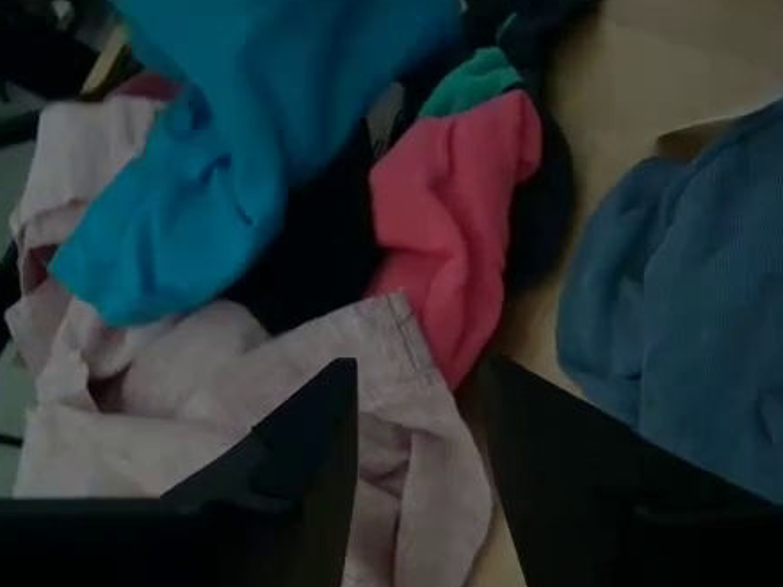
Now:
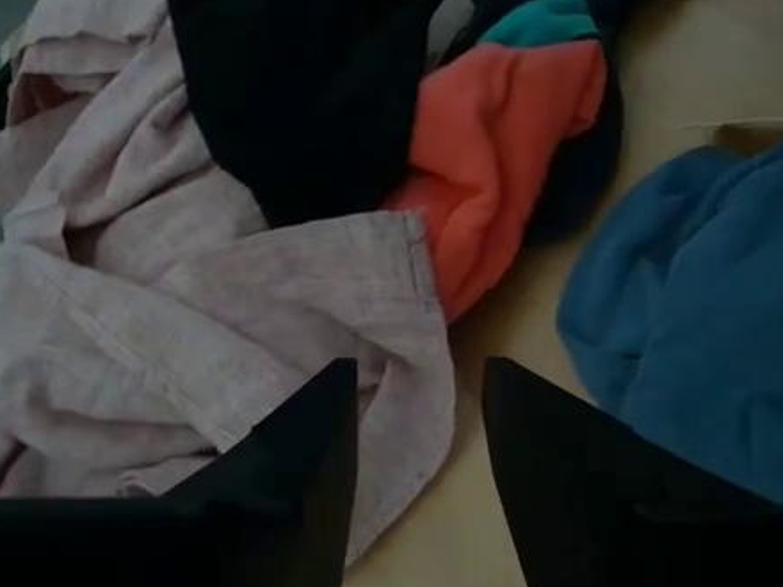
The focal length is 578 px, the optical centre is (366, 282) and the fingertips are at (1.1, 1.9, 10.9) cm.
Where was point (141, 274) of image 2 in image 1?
[166, 408]
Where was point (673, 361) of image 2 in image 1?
[672, 373]
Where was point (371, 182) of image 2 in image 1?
[351, 272]
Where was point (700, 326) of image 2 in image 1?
[685, 335]
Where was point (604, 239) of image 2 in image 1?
[580, 269]
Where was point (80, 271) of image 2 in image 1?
[110, 419]
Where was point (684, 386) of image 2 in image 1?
[689, 397]
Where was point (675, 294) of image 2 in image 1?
[655, 305]
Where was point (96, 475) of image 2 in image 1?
out of view
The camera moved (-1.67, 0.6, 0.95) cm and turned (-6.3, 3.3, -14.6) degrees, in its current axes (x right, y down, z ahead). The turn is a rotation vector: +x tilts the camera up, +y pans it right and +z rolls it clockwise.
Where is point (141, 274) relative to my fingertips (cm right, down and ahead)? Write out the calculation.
In image 1: (166, 408)
Lens distortion: small
Without the rotation = (166, 408) rotated by (6.3, -3.3, 14.6) degrees = (113, 287)
Shift in x = 113 - 141 = -28 px
Pixels from centre = 113 - 366 = -253 px
Depth = (focal length × move right - pixels from centre × move ahead) / shift = (578 × (-1.67) - (-253) × 0.95) / (-28) = (-965.26 - (-240.35)) / (-28) = -724.91 / (-28) = 25.9 cm
Right of the camera = (x - centre x) × depth / focal length = (141 - 366) × 25.9 / 578 = -10.1 cm
Down from the camera = (y - centre y) × depth / focal length = (274 - 282) × 25.9 / 578 = -0.4 cm
Offset = (right, down, depth) - fingertips = (-10.1, -0.4, 25.9) - (1.1, 1.9, 10.9) = (-11.2, -2.3, 15.0) cm
Between the fingers? no
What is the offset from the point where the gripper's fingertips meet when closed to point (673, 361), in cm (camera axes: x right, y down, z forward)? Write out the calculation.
In image 1: (672, 373)
Lens distortion: small
Without the rotation = (672, 373) rotated by (6.3, -3.3, 14.6) degrees = (603, 374)
Shift in x = 603 - 673 = -70 px
Pixels from centre = 603 - 366 = 237 px
Depth = (focal length × move right - pixels from centre × move ahead) / shift = (578 × (-1.67) - 237 × 0.95) / (-70) = (-965.26 - 225.15) / (-70) = -1190.41 / (-70) = 17.0 cm
Right of the camera = (x - centre x) × depth / focal length = (673 - 366) × 17.0 / 578 = 9.0 cm
Down from the camera = (y - centre y) × depth / focal length = (361 - 282) × 17.0 / 578 = 2.3 cm
Offset = (right, down, depth) - fingertips = (9.0, 2.3, 17.0) - (1.1, 1.9, 10.9) = (7.9, 0.4, 6.1) cm
Between the fingers? no
